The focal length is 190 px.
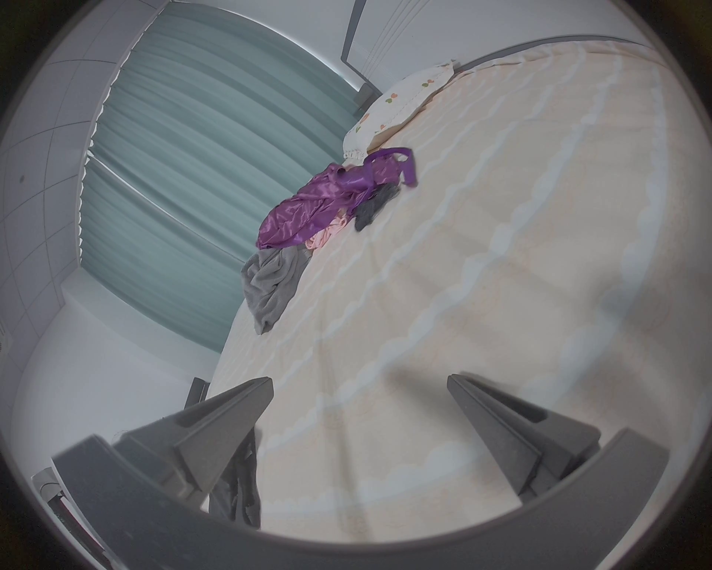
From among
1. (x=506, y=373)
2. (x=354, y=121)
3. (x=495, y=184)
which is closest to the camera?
(x=506, y=373)

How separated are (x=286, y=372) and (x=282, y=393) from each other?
0.029 m

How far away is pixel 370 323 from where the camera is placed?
167 mm

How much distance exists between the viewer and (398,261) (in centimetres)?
17.9

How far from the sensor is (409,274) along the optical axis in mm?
159

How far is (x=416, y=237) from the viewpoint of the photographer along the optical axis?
0.577 feet

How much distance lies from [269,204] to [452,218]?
1.587 m

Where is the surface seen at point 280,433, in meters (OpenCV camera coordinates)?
(-0.088, 0.174, 0.183)

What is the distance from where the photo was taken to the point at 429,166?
0.221 metres

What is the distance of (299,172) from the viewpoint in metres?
1.314

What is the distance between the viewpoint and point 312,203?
15.28 inches

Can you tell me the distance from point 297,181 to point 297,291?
130.8cm

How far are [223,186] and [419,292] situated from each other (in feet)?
5.690

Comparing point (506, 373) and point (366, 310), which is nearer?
point (506, 373)

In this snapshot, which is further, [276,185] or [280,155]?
[276,185]

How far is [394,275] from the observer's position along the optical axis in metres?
0.174

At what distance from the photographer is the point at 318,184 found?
1.209 feet

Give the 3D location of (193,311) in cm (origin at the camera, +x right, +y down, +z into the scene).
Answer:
(-191.7, 31.0, 185.4)

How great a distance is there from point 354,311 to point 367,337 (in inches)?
1.52

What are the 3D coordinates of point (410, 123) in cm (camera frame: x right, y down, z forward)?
(15.7, -46.0, 43.3)

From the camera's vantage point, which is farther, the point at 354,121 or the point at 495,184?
the point at 354,121

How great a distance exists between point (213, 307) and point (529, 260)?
2481 millimetres

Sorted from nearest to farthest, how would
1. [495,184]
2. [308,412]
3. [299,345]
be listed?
[495,184], [308,412], [299,345]
